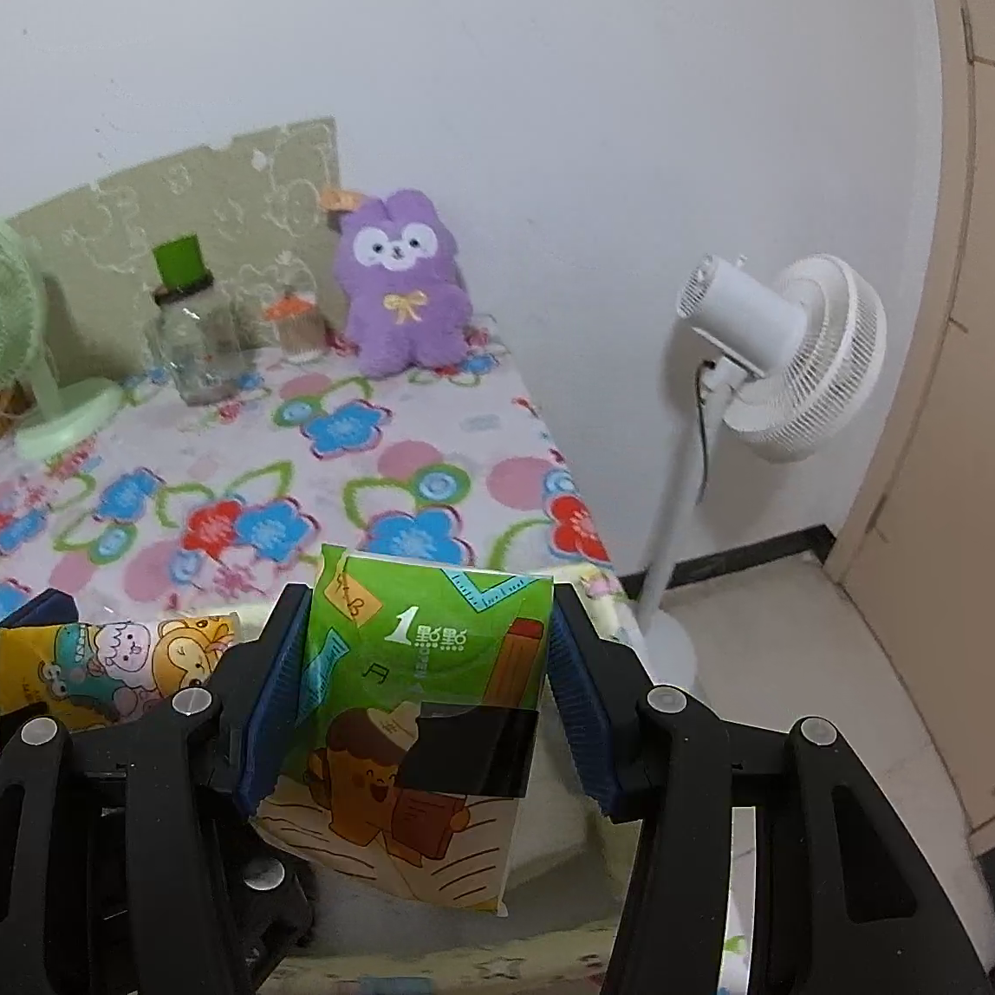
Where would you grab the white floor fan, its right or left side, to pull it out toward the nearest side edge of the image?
right
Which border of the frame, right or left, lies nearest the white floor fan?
right
